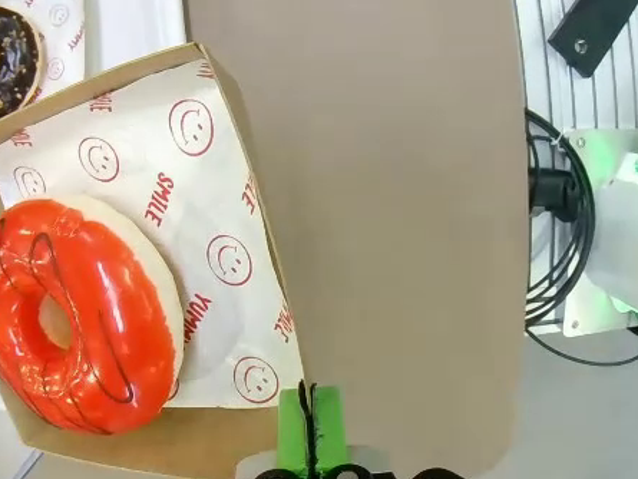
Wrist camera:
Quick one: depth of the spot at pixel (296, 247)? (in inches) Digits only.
15.8
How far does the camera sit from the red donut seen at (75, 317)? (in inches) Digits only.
5.9
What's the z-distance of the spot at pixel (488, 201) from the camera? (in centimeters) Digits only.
39.8
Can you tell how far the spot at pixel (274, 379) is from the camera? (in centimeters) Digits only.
17.4
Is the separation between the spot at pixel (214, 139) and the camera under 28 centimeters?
yes
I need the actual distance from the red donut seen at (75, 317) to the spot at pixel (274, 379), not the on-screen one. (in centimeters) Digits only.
7.0
